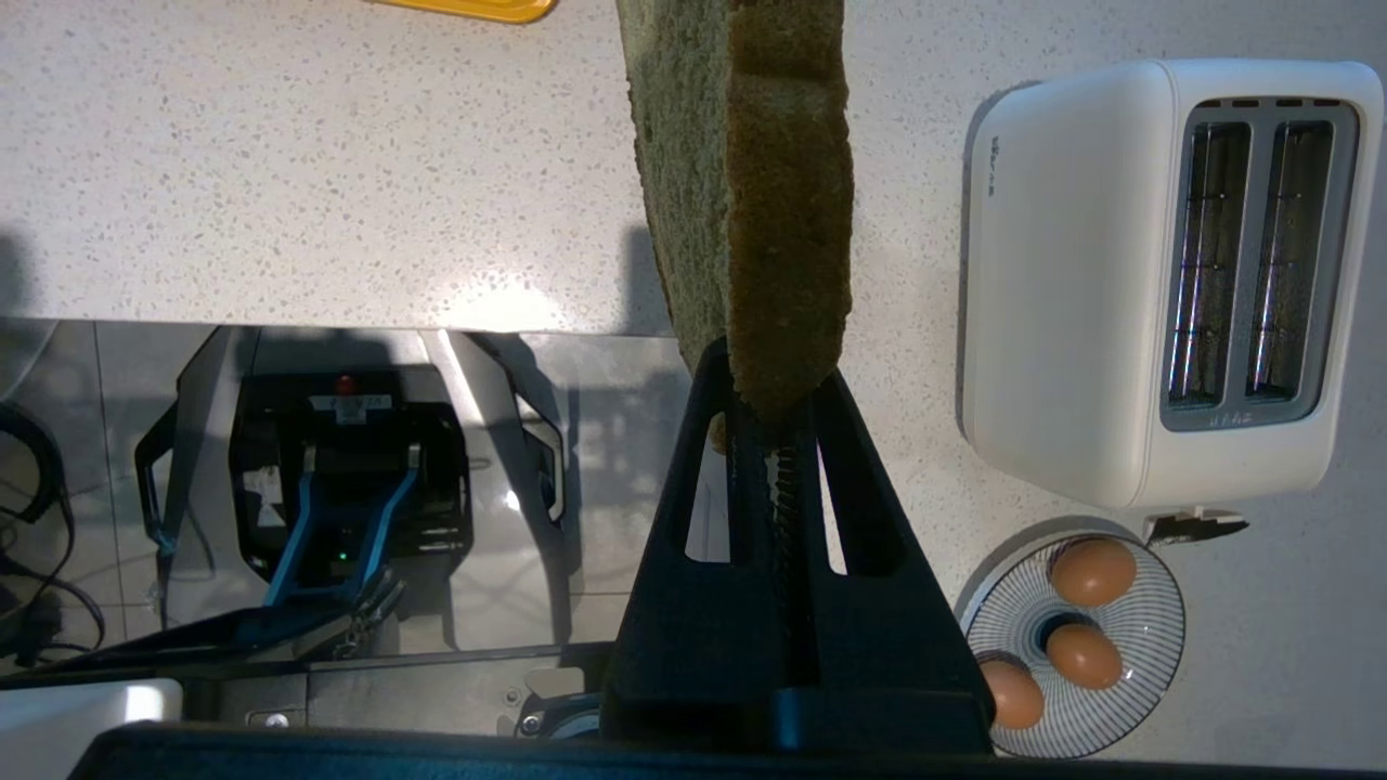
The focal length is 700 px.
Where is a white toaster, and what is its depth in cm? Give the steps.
Location: (1084, 283)
Opposite edges: (1165, 511), (1177, 60)
Size in the image = √((1177 - 1165)² + (511 - 60)²) = 451 px
Real size ≈ 20.5 cm
Distance from the camera = focal length × real size / size in the image = 700 × 20.5 / 451 = 31.8 cm
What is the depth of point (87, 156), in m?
0.375
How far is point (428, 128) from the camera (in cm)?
39.5
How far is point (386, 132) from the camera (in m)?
0.392
